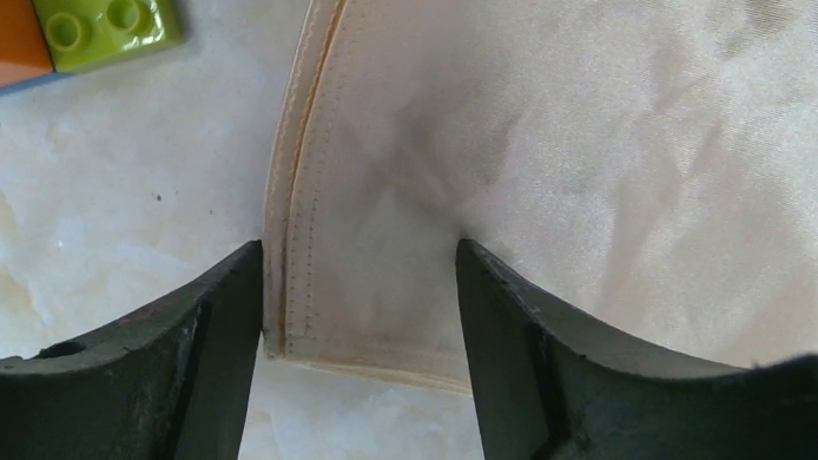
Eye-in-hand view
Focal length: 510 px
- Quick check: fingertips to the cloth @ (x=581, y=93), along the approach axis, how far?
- 0.032 m from the fingertips.
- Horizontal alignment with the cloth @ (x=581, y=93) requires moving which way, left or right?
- Right for the cloth @ (x=581, y=93).
